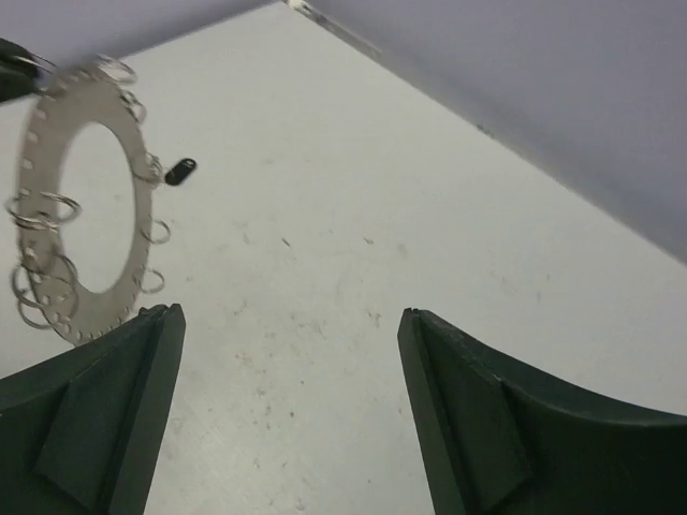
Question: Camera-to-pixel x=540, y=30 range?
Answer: about 60.4 centimeters

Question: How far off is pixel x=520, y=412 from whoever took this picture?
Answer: about 7.4 centimeters

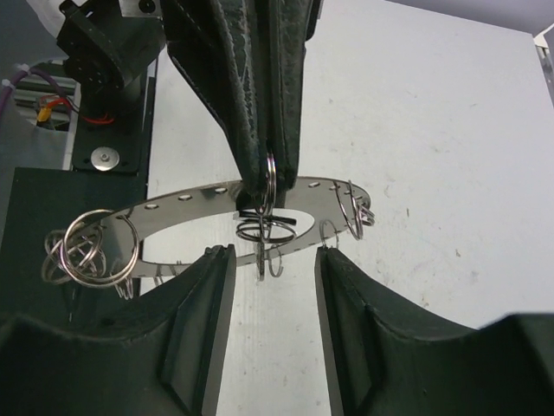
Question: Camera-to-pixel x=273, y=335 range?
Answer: about 42.1 centimeters

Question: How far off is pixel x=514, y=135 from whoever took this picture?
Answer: about 64.0 centimeters

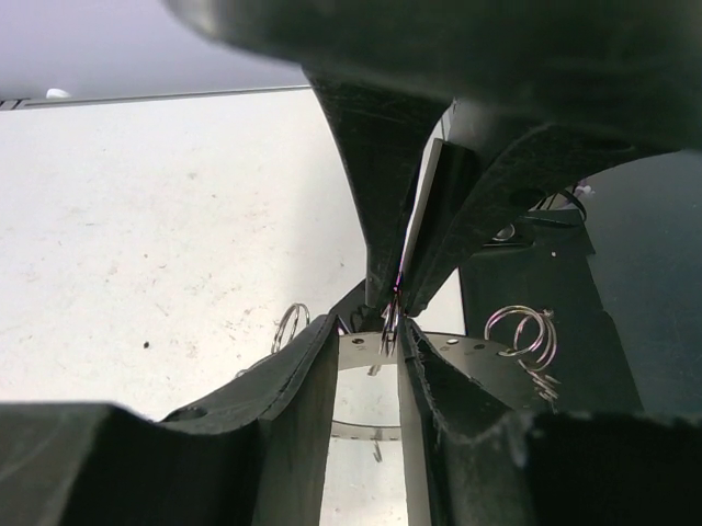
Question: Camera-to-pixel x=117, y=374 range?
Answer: about 44.7 centimeters

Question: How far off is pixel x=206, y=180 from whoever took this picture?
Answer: about 61.0 centimeters

